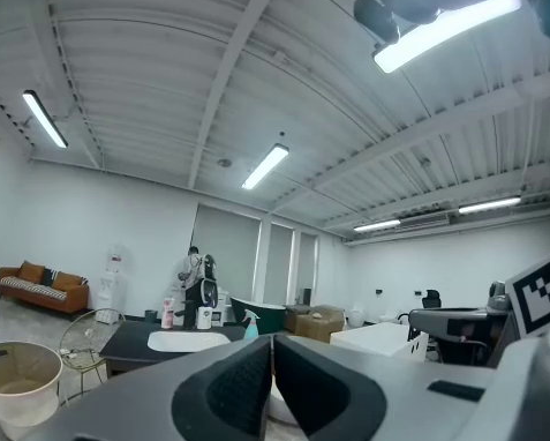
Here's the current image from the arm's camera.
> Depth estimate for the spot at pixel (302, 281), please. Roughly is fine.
about 4.5 m
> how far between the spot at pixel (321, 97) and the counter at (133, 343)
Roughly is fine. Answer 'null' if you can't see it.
about 2.4 m
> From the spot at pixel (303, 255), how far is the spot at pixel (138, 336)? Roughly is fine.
about 4.4 m
